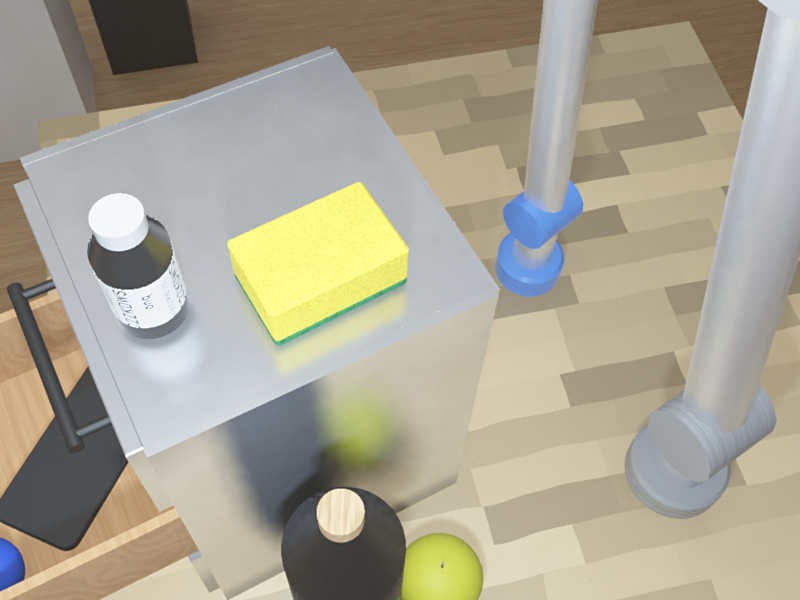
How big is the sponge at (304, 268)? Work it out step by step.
Real size ~ 10.2 cm
Endpoints: (247, 296), (392, 225)
Size in the image = sqrt((392 - 247)**2 + (296 - 225)**2) = 161 px
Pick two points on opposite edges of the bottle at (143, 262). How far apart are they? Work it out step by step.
Real size ~ 4.6 cm
Endpoints: (99, 282), (173, 249)
Size in the image = sqrt((173 - 99)**2 + (282 - 249)**2) = 81 px
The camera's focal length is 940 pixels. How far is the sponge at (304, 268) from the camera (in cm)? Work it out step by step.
Depth = focal length * real size / size in the image = 940 * 10.2 / 161 = 59.6 cm
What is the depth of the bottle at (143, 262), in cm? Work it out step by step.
Depth = focal length * real size / size in the image = 940 * 4.6 / 81 = 53.4 cm
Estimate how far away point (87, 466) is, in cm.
78.8
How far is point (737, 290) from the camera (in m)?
0.667
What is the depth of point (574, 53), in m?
0.768
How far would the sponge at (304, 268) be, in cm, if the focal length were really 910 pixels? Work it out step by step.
Depth = focal length * real size / size in the image = 910 * 10.2 / 161 = 57.7 cm
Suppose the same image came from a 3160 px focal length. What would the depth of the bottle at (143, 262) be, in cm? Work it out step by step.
Depth = focal length * real size / size in the image = 3160 * 4.6 / 81 = 179.5 cm
